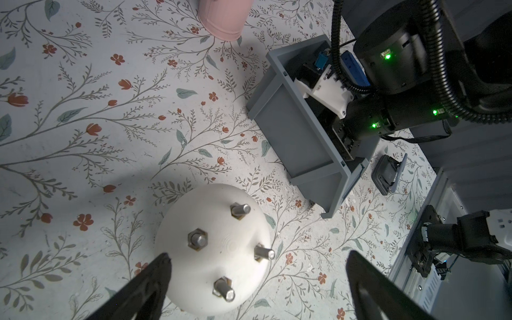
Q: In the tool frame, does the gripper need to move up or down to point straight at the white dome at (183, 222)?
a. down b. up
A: a
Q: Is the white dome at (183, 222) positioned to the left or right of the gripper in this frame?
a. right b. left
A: b
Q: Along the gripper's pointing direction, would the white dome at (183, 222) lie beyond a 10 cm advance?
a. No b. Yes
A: a
